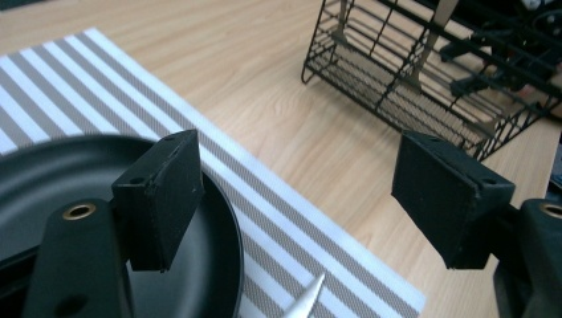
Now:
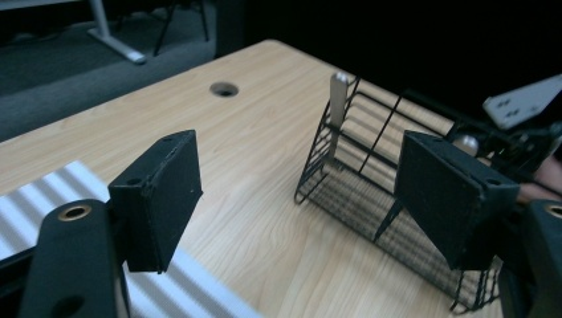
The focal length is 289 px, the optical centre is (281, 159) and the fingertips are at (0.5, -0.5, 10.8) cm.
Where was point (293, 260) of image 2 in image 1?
[294, 125]
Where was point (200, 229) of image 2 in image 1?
[209, 93]
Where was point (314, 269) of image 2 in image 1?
[314, 135]
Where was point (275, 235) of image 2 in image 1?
[279, 104]
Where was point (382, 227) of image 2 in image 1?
[382, 98]
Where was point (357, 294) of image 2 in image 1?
[352, 158]
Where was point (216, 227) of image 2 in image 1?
[224, 92]
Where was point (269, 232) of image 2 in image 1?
[274, 101]
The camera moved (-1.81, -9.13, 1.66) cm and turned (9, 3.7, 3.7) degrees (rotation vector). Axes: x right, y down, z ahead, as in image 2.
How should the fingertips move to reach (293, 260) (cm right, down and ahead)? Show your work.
Match in image 1: (294, 125)
Lens distortion: small
Corrected for the turn = (294, 125) rotated by (-9, -3.7, -3.7) degrees = (275, 170)
Disparity in y = 170 − 260 = -90 px
Pixels from centre = 170 − 159 = 11 px
Depth = (focal length × move down − pixels from centre × move ahead) / disparity = (289 × (-9.13) − 11 × 1.66) / (-90) = (-2638.57 − 18.26) / (-90) = -2656.83 / (-90) = 29.5 cm
Right of the camera = (x − centre x) × depth / focal length = (293 − 281) × 29.5 / 289 = 1.2 cm
Down from the camera = (y − centre y) × depth / focal length = (260 − 159) × 29.5 / 289 = 10.3 cm
Offset = (right, down, depth) − fingertips = (1.2, 10.3, 29.5) − (0.5, -0.5, 10.8) = (0.7, 10.8, 18.7) cm
Between the fingers? no
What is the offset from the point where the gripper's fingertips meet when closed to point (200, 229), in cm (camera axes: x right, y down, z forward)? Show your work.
Match in image 1: (209, 93)
Lens distortion: small
Corrected for the turn = (209, 93) rotated by (-9, -3.7, -3.7) degrees = (188, 144)
Disparity in y = 144 − 229 = -85 px
Pixels from centre = 144 − 159 = -15 px
Depth = (focal length × move down − pixels from centre × move ahead) / disparity = (289 × (-9.13) − (-15) × 1.66) / (-85) = (-2638.57 − (-24.9)) / (-85) = -2613.67 / (-85) = 30.7 cm
Right of the camera = (x − centre x) × depth / focal length = (200 − 281) × 30.7 / 289 = -8.6 cm
Down from the camera = (y − centre y) × depth / focal length = (229 − 159) × 30.7 / 289 = 7.4 cm
Offset = (right, down, depth) − fingertips = (-8.6, 7.4, 30.7) − (0.5, -0.5, 10.8) = (-9.1, 7.9, 19.9) cm
Between the fingers? no
